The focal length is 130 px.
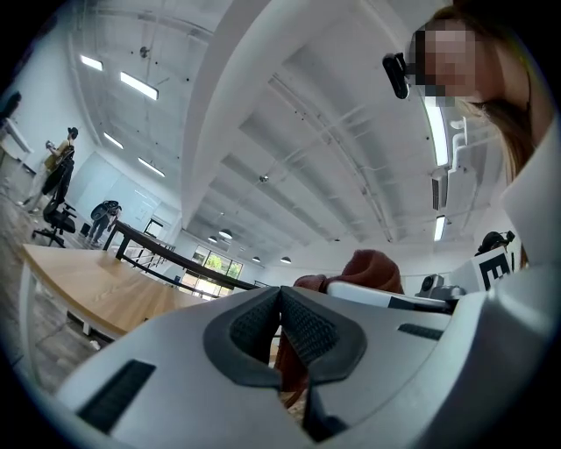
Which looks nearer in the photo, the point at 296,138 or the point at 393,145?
the point at 393,145

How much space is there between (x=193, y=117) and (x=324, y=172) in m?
2.76

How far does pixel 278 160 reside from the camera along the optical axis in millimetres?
2887

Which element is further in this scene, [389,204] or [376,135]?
[389,204]

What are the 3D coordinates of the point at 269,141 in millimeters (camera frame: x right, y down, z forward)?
(-213, -1785, 2653)

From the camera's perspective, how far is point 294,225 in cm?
535.1

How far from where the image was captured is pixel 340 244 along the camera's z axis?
18.468 ft

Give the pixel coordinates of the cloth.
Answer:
(372, 269)

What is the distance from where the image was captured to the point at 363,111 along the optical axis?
1.49 m

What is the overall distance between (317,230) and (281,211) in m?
1.62

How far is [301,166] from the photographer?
3019mm

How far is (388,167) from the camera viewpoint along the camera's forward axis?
206.6 cm

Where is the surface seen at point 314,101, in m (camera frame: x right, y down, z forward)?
(0.540, -1.885, 1.600)

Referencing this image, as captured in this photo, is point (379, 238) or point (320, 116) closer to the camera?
point (320, 116)

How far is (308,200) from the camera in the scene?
13.259ft

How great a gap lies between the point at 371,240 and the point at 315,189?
3.45 meters

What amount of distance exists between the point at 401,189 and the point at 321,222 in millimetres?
2874

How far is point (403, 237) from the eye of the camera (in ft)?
11.81
